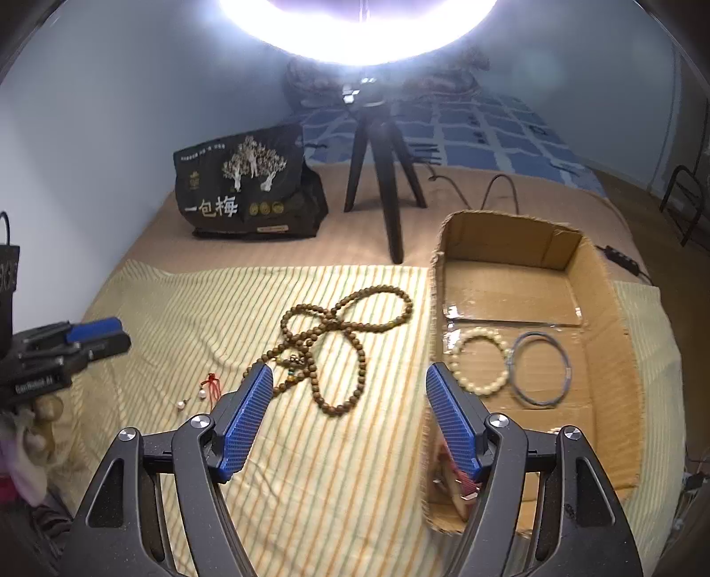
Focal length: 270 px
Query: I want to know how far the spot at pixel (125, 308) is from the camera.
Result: roughly 328 millimeters
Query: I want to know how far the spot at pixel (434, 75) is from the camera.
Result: roughly 696 millimeters
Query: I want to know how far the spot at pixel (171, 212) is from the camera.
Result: roughly 495 millimeters
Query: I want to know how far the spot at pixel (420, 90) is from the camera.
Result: roughly 759 millimeters
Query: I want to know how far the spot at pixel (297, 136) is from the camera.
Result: roughly 277 millimeters
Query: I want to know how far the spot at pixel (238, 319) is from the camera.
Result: roughly 286 millimeters
